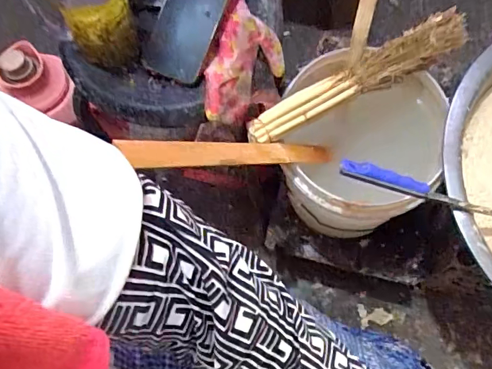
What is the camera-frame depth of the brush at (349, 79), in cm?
62.3
